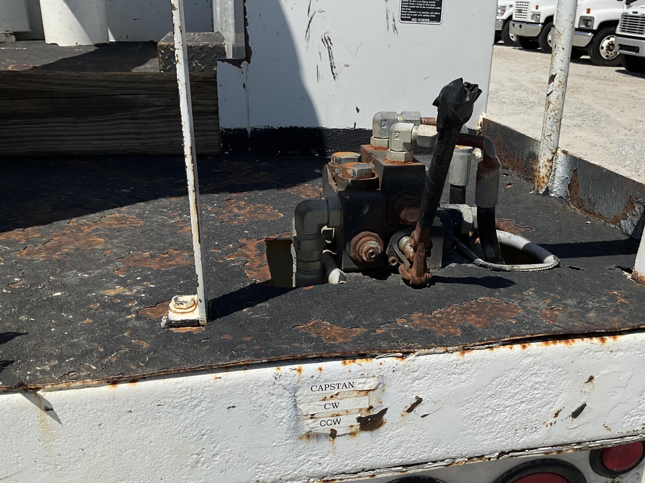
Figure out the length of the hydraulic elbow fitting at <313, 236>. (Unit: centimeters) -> 10.5 cm
